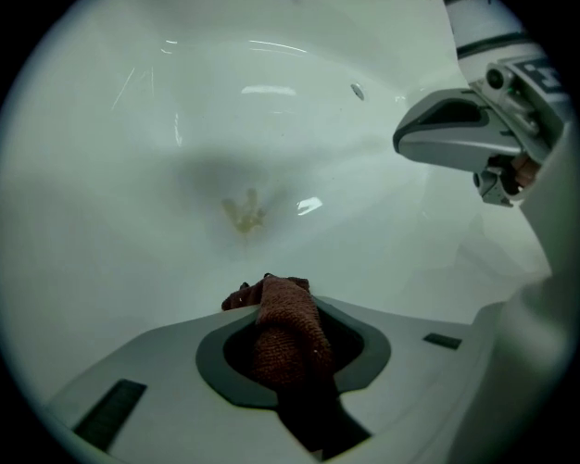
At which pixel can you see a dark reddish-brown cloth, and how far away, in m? (285,335), 0.070 metres
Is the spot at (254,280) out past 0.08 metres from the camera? Yes.
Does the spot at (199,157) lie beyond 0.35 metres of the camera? No.
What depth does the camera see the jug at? Not in the image.
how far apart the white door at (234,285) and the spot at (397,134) White door not found.
